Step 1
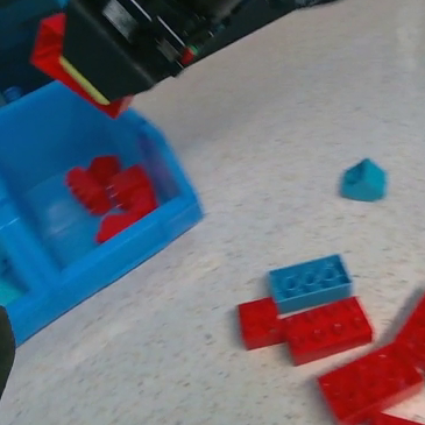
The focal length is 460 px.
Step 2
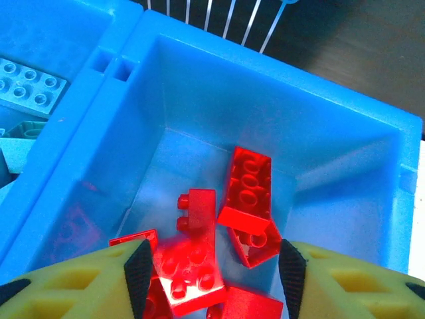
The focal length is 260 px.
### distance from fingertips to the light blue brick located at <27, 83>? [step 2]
It measures 8.1 inches.

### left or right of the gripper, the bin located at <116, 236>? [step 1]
Left.

